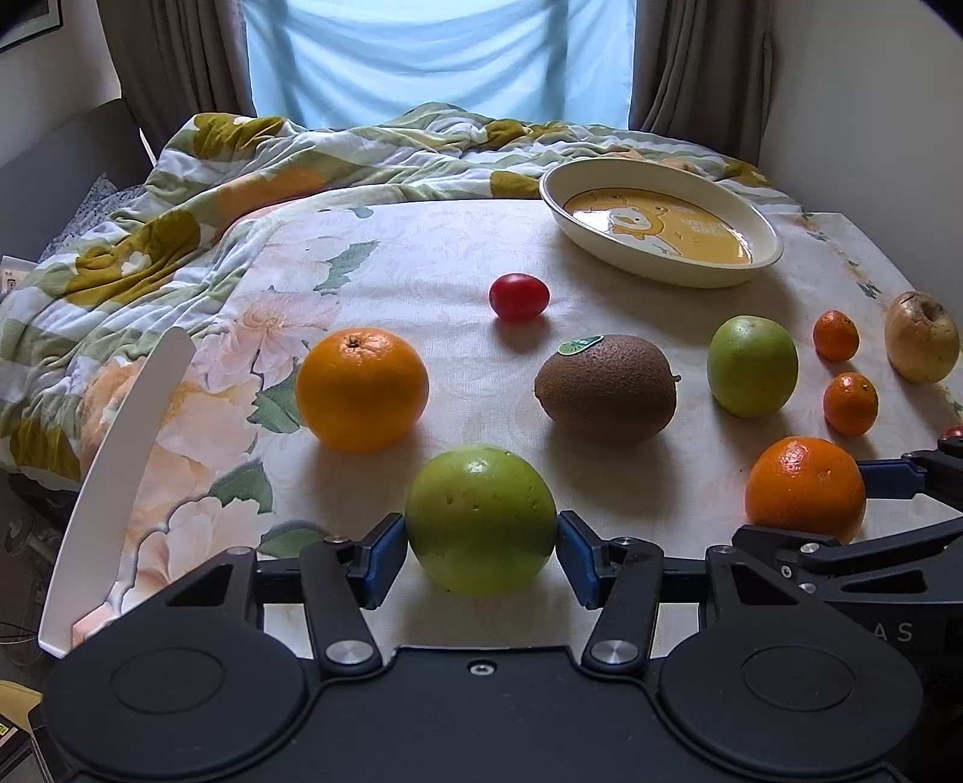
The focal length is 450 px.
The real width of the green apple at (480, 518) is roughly 2 in.
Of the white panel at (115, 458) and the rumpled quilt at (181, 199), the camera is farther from the rumpled quilt.
